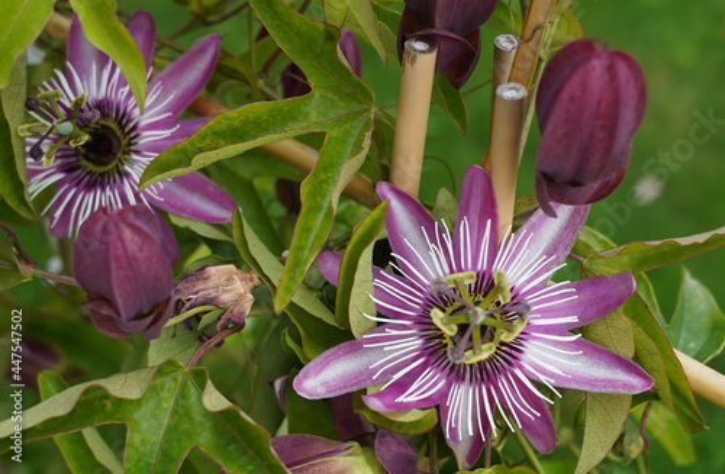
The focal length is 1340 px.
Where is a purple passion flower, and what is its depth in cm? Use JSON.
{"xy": [477, 323], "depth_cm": 33.6}
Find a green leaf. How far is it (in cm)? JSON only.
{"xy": [669, 361], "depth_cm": 34.4}
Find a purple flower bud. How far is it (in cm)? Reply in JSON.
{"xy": [586, 123], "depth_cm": 29.4}
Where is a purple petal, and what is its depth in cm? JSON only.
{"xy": [582, 367], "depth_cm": 33.2}
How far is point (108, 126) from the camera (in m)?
0.391
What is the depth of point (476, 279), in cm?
34.4
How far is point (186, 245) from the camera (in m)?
0.415
